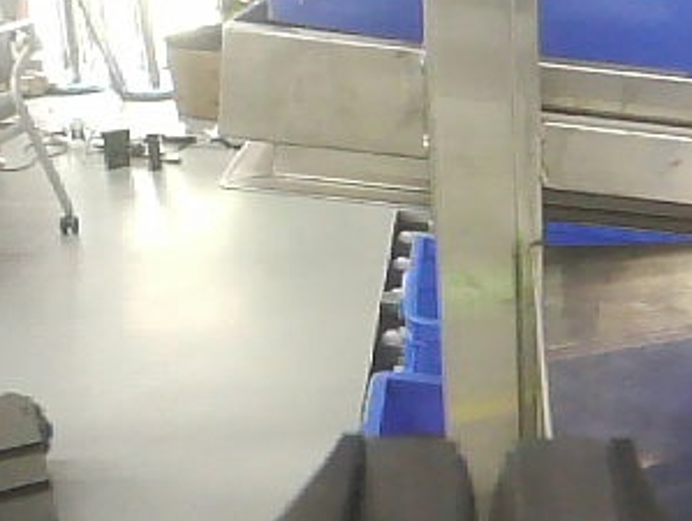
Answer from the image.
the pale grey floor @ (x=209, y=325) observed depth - 2.53 meters
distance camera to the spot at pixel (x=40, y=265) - 2.99 meters
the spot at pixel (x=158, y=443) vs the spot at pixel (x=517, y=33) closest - the spot at pixel (x=517, y=33)
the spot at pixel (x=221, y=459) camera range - 1.94 meters
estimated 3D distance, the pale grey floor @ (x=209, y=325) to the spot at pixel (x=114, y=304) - 0.29 meters
